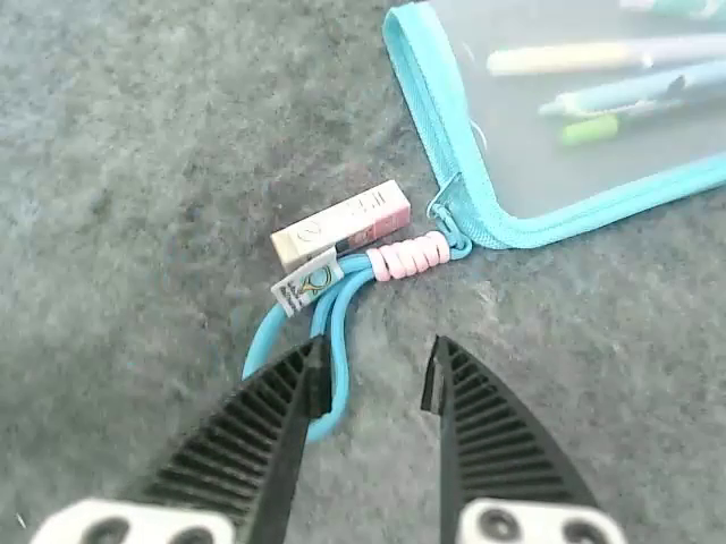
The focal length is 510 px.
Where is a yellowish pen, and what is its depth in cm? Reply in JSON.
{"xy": [566, 57], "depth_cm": 25.3}
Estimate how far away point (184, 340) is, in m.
0.221
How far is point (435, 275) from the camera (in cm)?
23.1
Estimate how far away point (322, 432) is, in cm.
21.3
